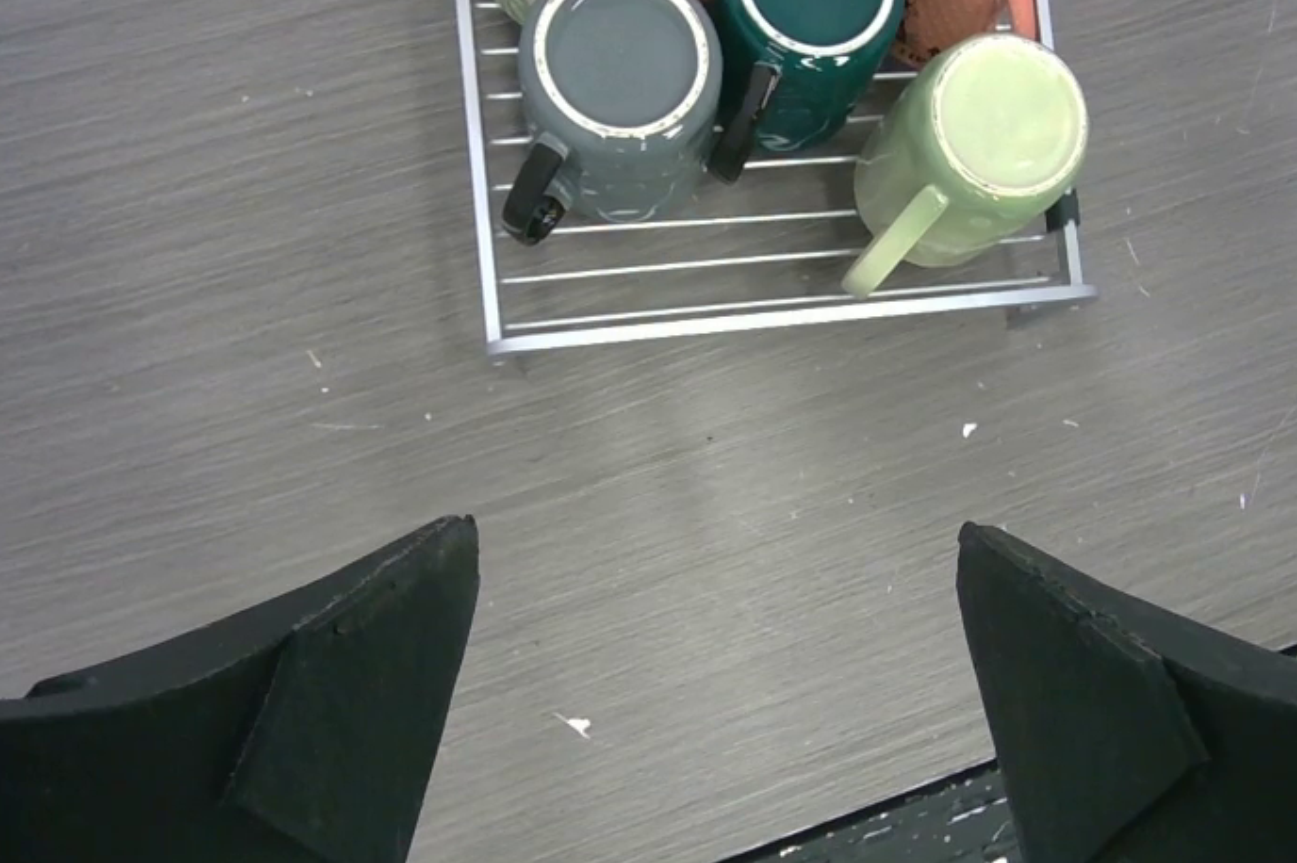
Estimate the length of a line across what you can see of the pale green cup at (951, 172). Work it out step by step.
Real size ≈ 7.8 cm
Edges: (890, 111), (1011, 232)
Size in the image = sqrt((1011 - 890)^2 + (232 - 111)^2) = 171 px
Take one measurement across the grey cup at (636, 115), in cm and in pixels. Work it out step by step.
Real size ≈ 7.8 cm
Edges: (523, 105), (712, 123)
Size in the image = sqrt((712 - 523)^2 + (123 - 105)^2) = 190 px
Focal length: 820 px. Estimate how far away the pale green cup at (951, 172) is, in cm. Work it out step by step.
Depth = focal length * real size / size in the image = 820 * 7.8 / 171 = 37.4 cm
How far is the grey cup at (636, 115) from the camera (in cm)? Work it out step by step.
Depth = focal length * real size / size in the image = 820 * 7.8 / 190 = 33.7 cm
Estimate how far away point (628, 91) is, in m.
0.331
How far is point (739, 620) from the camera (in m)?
0.464
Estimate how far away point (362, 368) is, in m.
0.441
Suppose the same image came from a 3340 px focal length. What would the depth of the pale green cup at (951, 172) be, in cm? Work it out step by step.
Depth = focal length * real size / size in the image = 3340 * 7.8 / 171 = 152.4 cm
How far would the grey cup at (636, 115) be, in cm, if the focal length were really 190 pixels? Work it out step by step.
Depth = focal length * real size / size in the image = 190 * 7.8 / 190 = 7.8 cm
